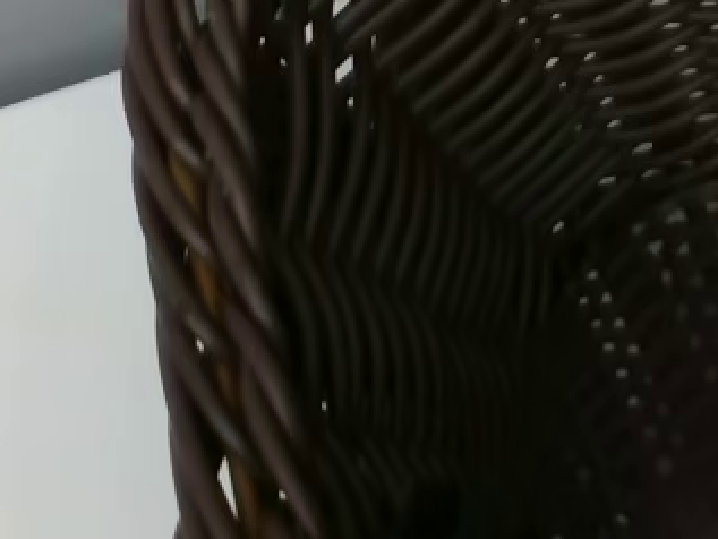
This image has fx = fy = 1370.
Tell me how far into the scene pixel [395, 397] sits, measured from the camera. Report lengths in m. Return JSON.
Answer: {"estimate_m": 0.180}
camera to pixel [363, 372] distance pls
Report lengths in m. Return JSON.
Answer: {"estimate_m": 0.175}
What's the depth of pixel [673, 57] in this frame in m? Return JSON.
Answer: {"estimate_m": 0.208}
